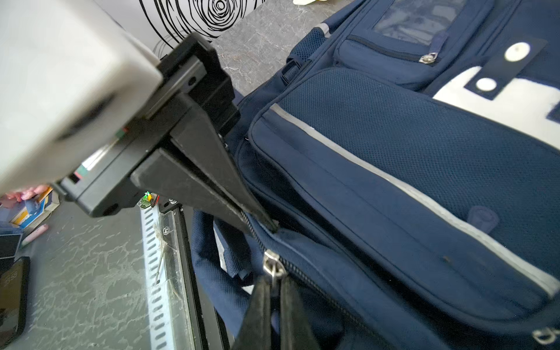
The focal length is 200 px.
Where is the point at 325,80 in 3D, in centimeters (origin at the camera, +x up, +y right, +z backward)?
(9.2, 5.5, -20.7)

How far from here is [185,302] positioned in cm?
27.5

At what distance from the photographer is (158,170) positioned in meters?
0.093

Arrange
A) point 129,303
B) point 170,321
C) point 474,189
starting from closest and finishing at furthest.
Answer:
point 474,189, point 170,321, point 129,303

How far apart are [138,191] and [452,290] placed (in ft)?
0.569

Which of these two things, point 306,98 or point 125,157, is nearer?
point 125,157

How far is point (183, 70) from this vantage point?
10.1 cm

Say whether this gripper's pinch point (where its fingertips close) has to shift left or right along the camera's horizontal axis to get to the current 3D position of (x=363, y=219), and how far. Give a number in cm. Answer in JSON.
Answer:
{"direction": "right", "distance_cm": 5.8}

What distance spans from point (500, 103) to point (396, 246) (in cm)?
15.7

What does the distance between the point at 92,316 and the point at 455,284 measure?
486 mm

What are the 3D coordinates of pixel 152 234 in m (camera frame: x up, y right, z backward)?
(-0.097, -0.209, -0.336)

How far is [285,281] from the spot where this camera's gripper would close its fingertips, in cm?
1.3

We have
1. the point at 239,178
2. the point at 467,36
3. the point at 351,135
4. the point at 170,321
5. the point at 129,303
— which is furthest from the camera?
the point at 129,303

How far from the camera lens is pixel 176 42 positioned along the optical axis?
20.04 inches

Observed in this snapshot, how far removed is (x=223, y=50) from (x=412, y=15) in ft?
1.201

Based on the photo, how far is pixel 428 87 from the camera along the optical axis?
19.0cm

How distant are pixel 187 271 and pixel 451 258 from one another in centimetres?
30.7

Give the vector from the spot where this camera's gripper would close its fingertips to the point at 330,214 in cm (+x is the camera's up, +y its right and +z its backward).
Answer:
(2.5, 3.8, -3.4)

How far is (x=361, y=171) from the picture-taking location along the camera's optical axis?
0.475ft

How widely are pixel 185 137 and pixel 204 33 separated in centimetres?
55.7

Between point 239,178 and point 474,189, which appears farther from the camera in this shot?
point 474,189

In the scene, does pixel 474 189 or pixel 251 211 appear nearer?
pixel 251 211

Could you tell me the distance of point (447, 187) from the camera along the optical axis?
0.133 meters

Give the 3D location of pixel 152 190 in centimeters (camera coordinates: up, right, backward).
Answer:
(-0.7, -5.8, -9.4)

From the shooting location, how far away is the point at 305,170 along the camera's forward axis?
5.96 inches

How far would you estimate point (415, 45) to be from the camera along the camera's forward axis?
8.63 inches

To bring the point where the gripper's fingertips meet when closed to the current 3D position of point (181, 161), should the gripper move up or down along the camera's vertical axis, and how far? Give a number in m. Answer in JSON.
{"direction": "up", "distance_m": 0.056}
